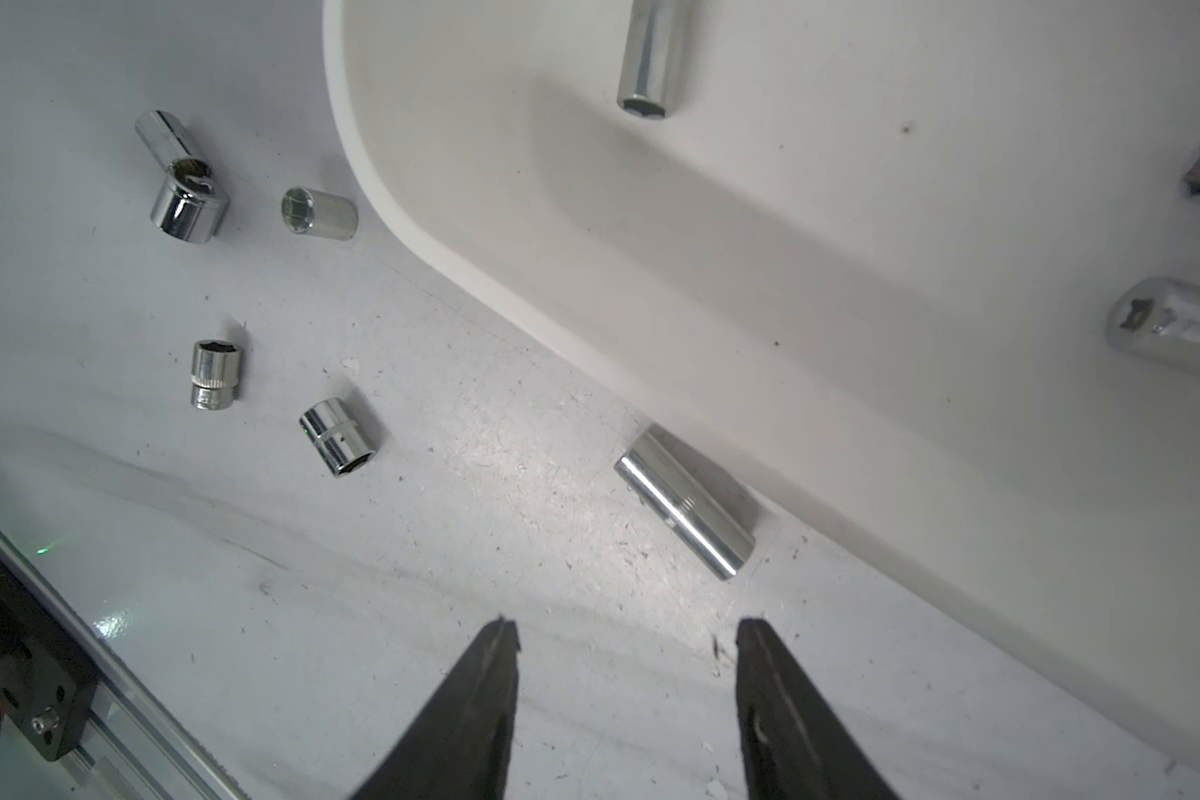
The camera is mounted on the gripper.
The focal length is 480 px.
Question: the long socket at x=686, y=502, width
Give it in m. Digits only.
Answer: 0.016

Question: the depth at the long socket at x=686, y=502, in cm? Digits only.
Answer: 15.7

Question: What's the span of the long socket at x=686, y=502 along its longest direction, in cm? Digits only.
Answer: 5.0

